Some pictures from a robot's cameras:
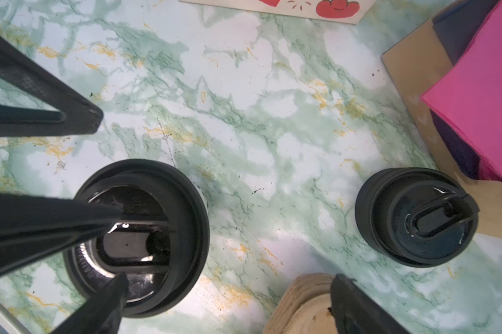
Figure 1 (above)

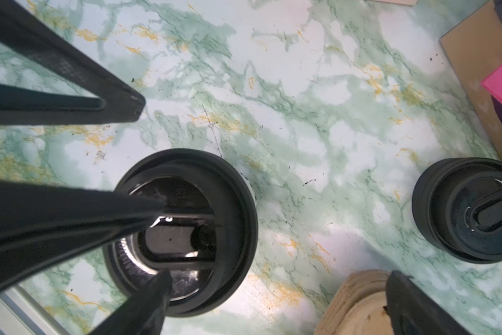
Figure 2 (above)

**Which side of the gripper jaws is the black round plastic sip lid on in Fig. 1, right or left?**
right

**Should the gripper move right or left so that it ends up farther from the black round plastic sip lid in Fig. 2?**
left

